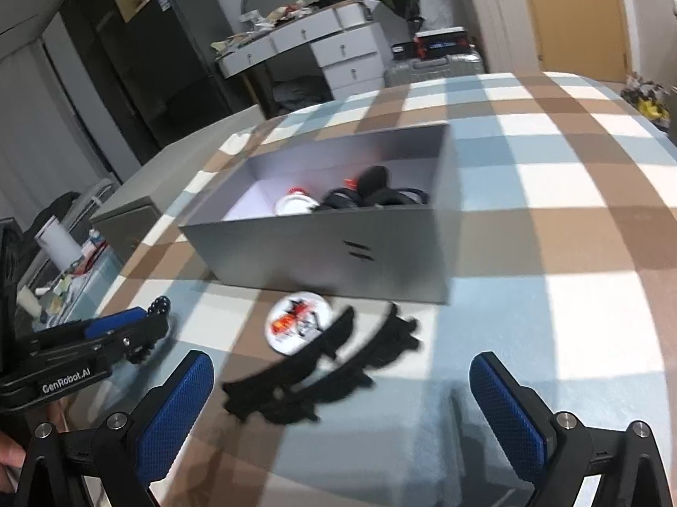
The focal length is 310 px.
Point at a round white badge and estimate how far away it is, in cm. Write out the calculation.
Pixel: (299, 317)
Edge pixels: (268, 341), (323, 299)
Apparent size = √((323 − 268)² + (341 − 299)²) = 69 px
Real size ≈ 4.3 cm
Distance = focal length × real size ÷ apparent size = 310 × 4.3 ÷ 69 = 19.3 cm
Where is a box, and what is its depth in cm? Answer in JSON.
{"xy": [399, 251], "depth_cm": 14.4}
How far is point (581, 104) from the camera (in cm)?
27.0
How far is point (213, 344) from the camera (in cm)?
20.0
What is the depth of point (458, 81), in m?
0.44
